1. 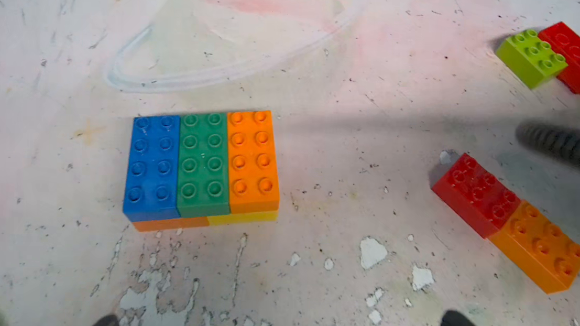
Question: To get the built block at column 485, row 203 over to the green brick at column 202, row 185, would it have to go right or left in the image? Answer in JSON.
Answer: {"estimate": "left"}

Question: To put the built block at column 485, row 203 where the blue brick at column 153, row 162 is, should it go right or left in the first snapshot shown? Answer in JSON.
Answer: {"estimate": "left"}

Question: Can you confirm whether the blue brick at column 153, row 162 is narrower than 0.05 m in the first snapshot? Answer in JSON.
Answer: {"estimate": true}

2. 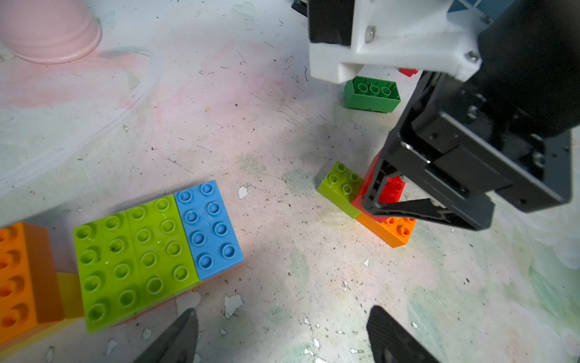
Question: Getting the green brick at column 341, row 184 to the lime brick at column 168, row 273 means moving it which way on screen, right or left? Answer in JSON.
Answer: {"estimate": "left"}

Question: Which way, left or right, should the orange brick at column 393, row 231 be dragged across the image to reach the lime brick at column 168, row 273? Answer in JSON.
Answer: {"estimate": "left"}

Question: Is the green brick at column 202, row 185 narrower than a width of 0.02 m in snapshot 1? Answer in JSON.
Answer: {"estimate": false}

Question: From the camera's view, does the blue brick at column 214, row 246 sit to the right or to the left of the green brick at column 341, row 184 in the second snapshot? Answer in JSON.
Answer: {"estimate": "left"}

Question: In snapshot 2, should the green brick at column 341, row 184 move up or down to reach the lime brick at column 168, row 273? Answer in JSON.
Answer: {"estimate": "down"}

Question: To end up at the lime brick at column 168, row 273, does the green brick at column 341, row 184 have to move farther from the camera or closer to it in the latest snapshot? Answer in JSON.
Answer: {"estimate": "closer"}

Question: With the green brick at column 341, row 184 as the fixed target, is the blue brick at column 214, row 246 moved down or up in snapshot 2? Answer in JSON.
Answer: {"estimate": "up"}

